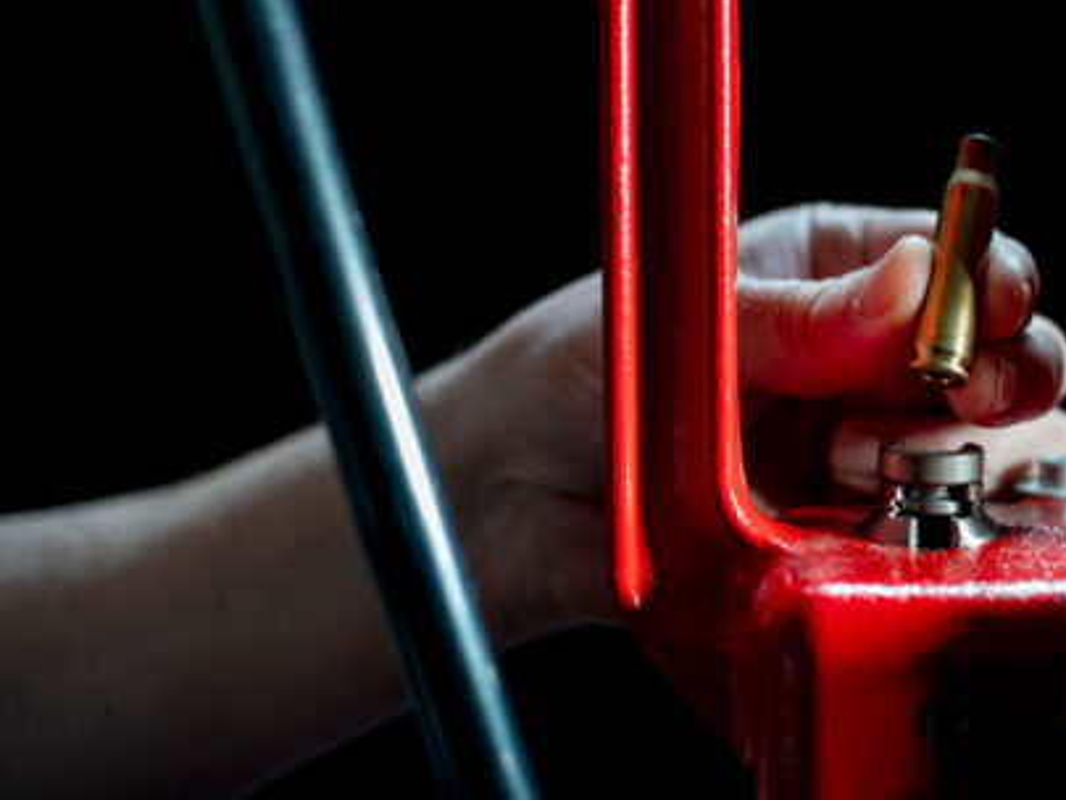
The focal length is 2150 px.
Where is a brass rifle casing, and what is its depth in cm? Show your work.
Position in the image: (959, 267)
Opposite edges: (935, 385), (980, 135)
Span in pixels = √((980 − 935)² + (385 − 135)²) = 254 px
Real span ≈ 4.9 cm
Distance from the camera = focal length × real span / span in pixels = 2150 × 4.9 / 254 = 41.5 cm
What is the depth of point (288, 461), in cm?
56.8
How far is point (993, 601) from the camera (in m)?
0.358
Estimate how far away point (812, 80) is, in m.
0.610
